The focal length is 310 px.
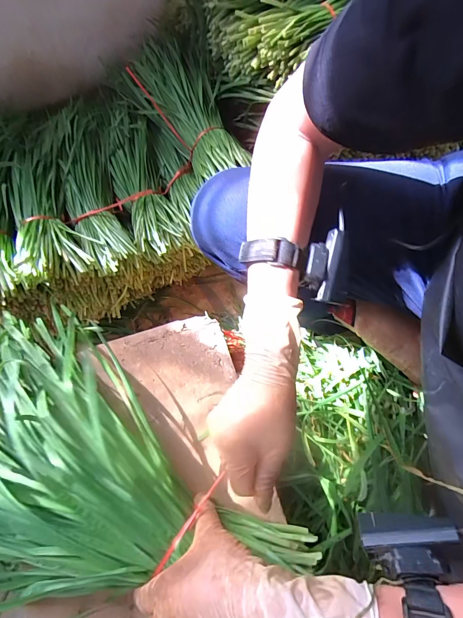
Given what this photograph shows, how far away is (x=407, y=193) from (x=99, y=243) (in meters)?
0.508

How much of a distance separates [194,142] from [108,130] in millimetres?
204

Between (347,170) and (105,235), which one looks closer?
(347,170)

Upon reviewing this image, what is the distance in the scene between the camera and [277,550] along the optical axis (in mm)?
322

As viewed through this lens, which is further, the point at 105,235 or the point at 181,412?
the point at 105,235

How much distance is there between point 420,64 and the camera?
0.188 meters

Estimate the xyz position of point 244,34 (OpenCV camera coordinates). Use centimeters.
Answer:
(2.4, -51.1, 58.4)

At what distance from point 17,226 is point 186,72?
46.1 cm

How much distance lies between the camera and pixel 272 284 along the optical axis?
298 millimetres

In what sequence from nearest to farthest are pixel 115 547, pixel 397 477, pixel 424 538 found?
pixel 424 538 → pixel 115 547 → pixel 397 477

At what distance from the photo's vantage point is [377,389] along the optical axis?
50.7 cm

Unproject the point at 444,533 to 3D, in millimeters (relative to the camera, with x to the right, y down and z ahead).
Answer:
(157, 165, 231)

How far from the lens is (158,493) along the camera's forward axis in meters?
0.314

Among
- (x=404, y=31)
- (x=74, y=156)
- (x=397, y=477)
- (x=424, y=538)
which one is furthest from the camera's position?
(x=74, y=156)

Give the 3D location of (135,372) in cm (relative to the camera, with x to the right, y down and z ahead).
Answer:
(-12.9, 8.6, 42.3)

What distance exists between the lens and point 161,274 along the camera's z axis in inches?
27.90

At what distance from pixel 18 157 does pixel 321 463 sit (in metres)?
0.828

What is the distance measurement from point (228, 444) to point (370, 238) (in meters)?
0.297

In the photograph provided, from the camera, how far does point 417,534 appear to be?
0.779ft

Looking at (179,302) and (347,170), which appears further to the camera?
(179,302)

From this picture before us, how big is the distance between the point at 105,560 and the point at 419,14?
0.470 m

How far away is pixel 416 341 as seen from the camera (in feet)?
1.469

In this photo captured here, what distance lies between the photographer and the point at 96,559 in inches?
11.42
